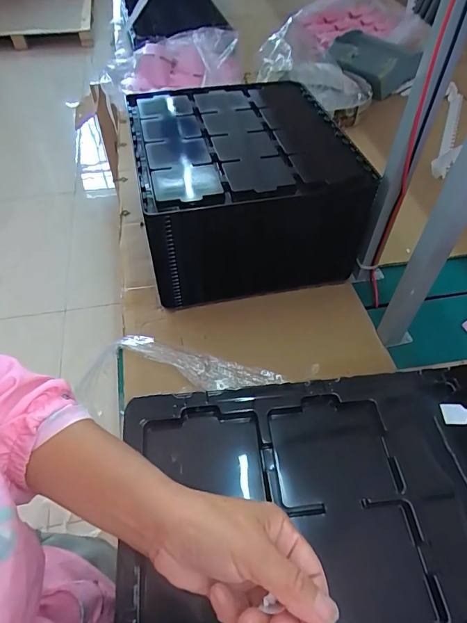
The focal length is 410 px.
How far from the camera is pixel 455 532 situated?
313 millimetres

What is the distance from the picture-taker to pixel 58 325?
5.370ft

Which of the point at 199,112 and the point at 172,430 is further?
the point at 199,112

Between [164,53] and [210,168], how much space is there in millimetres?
950

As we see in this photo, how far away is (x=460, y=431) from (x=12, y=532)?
343 millimetres

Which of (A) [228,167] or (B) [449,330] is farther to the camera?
(B) [449,330]

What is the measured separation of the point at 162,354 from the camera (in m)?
0.617

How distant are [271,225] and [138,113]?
0.362m

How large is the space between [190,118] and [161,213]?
0.285m

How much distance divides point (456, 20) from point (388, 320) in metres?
0.379

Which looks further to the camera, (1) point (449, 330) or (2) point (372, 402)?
(1) point (449, 330)

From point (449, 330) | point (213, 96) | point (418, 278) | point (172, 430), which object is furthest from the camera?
point (213, 96)

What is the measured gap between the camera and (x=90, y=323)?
162.5 cm

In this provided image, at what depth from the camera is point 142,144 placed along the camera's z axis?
654 mm

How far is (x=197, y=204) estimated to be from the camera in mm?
543

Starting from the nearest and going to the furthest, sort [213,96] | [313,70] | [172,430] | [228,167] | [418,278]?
[172,430] < [418,278] < [228,167] < [213,96] < [313,70]

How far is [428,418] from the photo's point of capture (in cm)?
35.9

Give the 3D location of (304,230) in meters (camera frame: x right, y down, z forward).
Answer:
(0.109, -0.125, 0.631)

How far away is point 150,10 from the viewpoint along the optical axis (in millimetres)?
1687

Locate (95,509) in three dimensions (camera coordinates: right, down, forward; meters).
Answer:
(-0.088, 0.126, 0.261)

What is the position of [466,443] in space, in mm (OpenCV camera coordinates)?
(199, 113, 348)

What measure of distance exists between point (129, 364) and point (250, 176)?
339mm

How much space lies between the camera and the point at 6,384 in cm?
28.8
